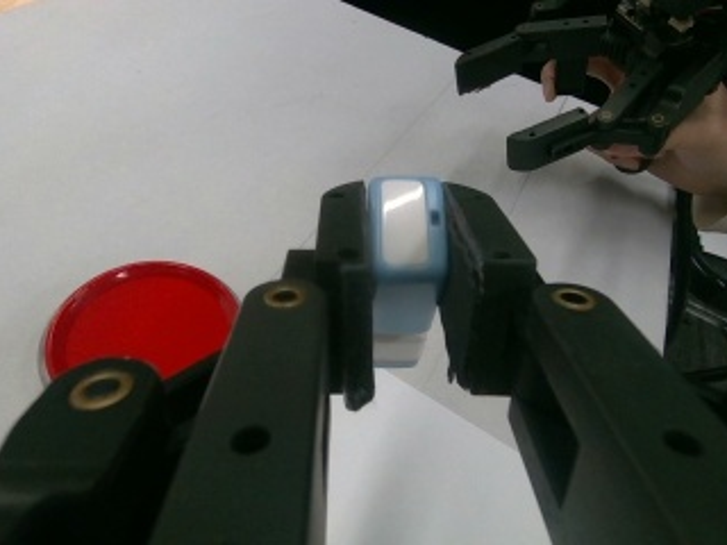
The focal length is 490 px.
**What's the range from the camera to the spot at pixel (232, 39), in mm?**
405 mm from the camera.

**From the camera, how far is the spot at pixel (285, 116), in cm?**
Its depth is about 34.6 cm.

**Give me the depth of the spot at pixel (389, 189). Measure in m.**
Looks like 0.110 m.

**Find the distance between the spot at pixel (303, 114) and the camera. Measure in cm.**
About 35.2 cm.

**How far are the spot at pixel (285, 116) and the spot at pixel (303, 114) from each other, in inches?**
It comes to 0.5 in.

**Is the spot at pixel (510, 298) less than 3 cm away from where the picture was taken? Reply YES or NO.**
NO

